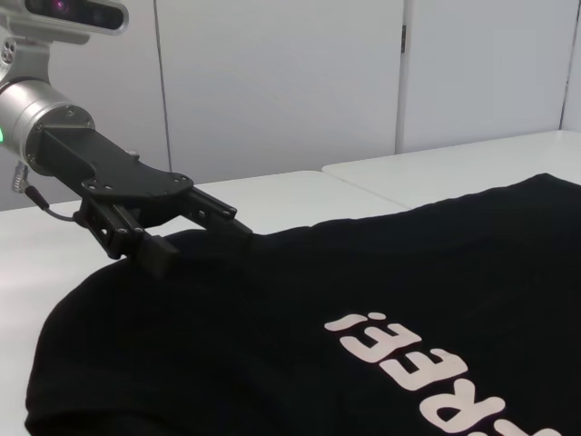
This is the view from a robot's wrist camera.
(1) Estimate depth: pixel column 90, row 338. Round it.
Solution: 39 centimetres, roughly.
(2) Estimate depth: pixel column 318, row 296. Round it.
Solution: 46 centimetres, roughly.
(3) Estimate depth: pixel column 489, row 191. Round it.
Solution: 75 centimetres, roughly.
(4) Estimate depth: pixel column 237, row 91. Round it.
Solution: 83 centimetres, roughly.
(5) Estimate depth: pixel column 63, row 327. Round it.
Solution: 40 centimetres, roughly.
(6) Estimate depth: pixel column 364, row 121. Round it.
Solution: 94 centimetres, roughly.
(7) Please compute the straight-line distance between pixel column 90, row 338 and pixel column 237, row 91. Round it.
Solution: My estimate is 52 centimetres.
(8) So how far away from us is pixel column 157, row 371 in this picture? Round it.
Solution: I'd estimate 36 centimetres.
